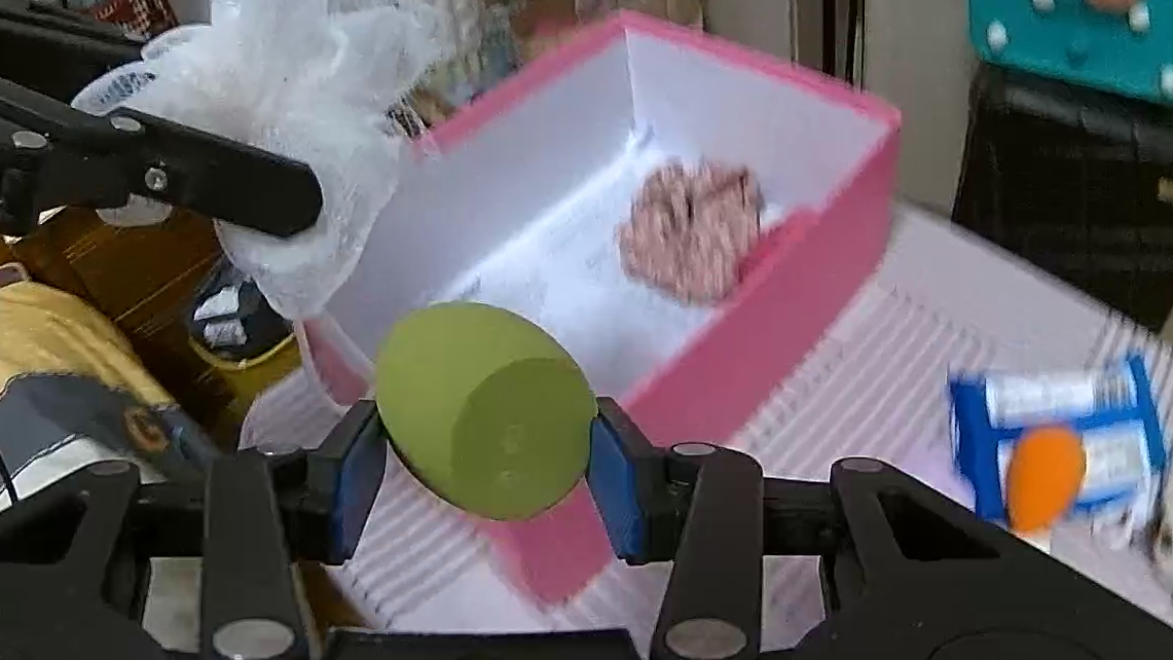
The span of the green egg-shaped sponge at (487,408) from edge to edge is 4.7 centimeters.
The depth of the green egg-shaped sponge at (487,408) is 13.5 centimeters.
